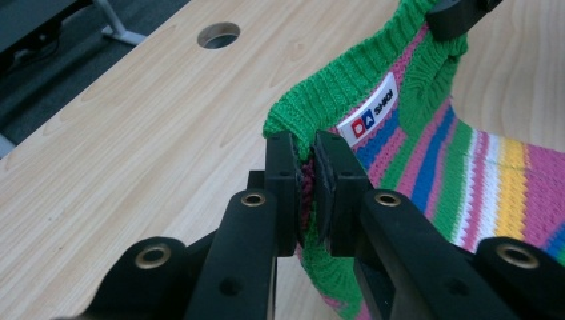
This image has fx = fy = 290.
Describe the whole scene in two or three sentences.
A black gripper with two jaws holds the edge of a colourful striped knitted item with a green ribbed border. Another dark object touches the knit near the top right. Below is a light wood-grain tabletop with a round hole in it, and a dark floor shows at the upper left.

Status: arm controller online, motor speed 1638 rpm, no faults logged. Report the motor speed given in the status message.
The motor speed is 1638 rpm.

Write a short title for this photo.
Gripper holding a striped knit

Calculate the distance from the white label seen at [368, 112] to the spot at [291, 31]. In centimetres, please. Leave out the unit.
22.2

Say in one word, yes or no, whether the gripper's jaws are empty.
No

